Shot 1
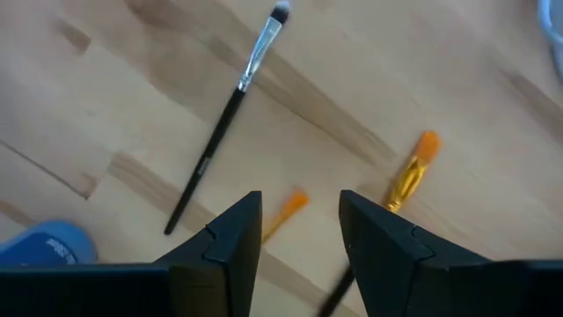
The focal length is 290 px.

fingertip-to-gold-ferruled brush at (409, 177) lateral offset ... right by 0.07 m
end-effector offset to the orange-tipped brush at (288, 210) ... left by 0.00 m, down by 0.04 m, forward by 0.06 m
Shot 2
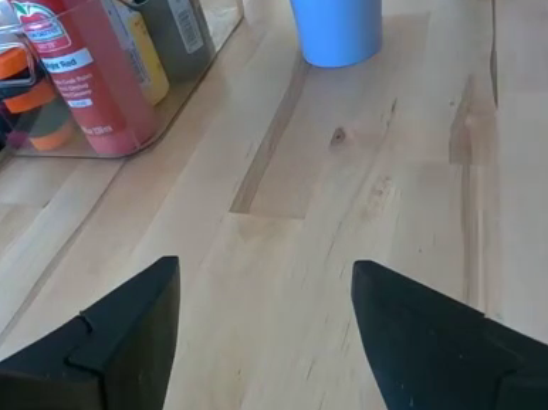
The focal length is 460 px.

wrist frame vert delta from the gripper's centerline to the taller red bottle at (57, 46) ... up by 0.05 m
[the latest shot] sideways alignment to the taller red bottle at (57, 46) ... left by 0.10 m
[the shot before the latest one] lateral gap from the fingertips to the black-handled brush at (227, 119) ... left by 0.04 m
